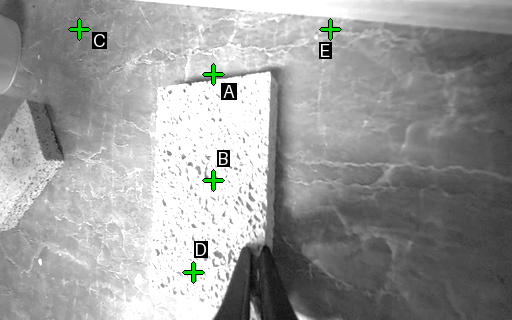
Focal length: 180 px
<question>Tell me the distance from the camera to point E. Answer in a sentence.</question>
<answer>The range from the camera to point E is 9.7 cm.</answer>
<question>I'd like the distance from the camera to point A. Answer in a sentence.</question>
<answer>Judging by eye, point A is 12.2 cm from the camera.</answer>
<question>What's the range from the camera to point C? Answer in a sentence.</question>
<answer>In this image, the depth of point C is roughly 18.0 cm.</answer>
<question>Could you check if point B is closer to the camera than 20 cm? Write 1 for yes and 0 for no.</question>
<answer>1</answer>
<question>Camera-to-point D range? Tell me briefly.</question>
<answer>The depth at point D is 10.1 cm.</answer>
